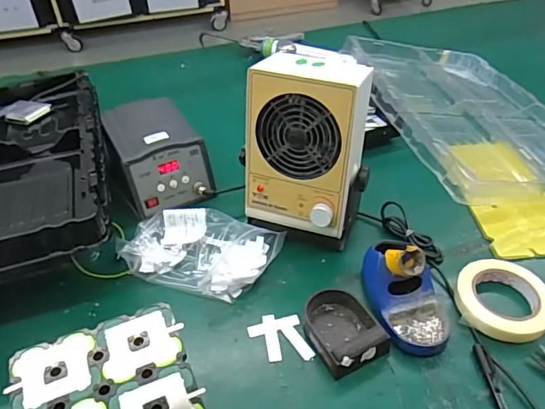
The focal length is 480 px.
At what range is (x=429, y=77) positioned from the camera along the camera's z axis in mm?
934

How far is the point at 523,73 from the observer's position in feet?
3.956

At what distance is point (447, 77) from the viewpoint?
2.987 ft

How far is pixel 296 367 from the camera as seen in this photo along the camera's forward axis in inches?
21.88

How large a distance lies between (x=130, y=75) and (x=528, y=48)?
3.308ft

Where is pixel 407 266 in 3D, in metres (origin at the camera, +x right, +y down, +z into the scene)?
(0.164, 0.075, 0.578)

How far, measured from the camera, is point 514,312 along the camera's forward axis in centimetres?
59.9

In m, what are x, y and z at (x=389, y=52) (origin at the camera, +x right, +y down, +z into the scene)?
(0.240, -0.311, 0.981)

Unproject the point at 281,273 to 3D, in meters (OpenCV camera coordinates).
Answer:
(0.012, 0.093, 0.655)

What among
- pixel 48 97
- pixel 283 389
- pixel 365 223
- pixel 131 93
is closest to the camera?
pixel 283 389

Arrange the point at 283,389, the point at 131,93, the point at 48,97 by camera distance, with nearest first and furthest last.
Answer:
1. the point at 283,389
2. the point at 48,97
3. the point at 131,93

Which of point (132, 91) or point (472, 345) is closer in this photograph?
point (472, 345)

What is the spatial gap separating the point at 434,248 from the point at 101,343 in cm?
44.9

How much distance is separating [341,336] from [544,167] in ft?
1.373

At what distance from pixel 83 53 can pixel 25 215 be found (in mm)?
2336

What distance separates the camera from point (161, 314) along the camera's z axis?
1.484 feet

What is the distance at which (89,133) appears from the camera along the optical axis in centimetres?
69.7

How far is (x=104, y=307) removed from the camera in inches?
25.09

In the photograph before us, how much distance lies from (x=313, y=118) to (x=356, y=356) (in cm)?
28.4

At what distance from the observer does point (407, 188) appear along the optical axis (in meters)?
0.796

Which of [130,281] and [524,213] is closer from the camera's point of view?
[130,281]

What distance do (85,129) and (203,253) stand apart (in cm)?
25.2
